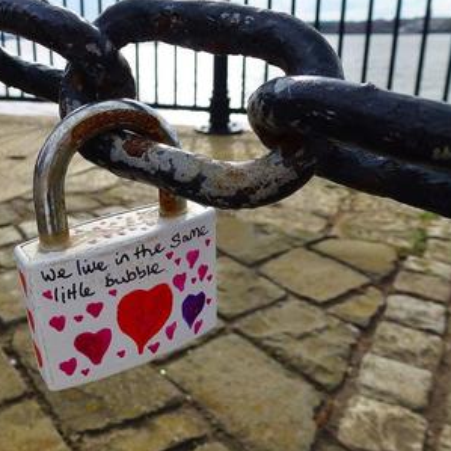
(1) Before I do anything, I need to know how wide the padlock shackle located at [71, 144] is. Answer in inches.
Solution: That'd be about 1.7 inches.
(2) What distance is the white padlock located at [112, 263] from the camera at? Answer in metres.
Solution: Roughly 0.279 metres from the viewpoint.
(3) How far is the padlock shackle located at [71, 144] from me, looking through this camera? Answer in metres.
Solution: Roughly 0.249 metres.
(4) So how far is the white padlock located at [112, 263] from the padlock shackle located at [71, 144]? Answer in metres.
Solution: About 0.047 metres apart.
